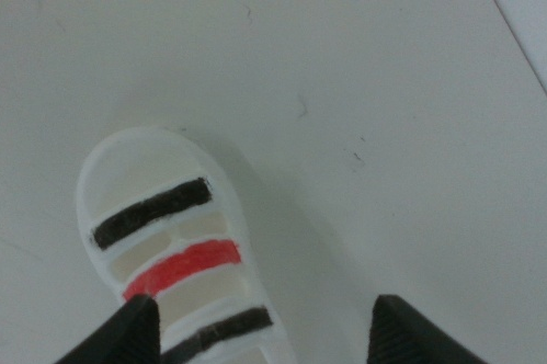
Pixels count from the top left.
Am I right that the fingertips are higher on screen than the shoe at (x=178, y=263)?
No.

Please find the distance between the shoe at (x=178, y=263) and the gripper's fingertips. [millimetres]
63 mm.

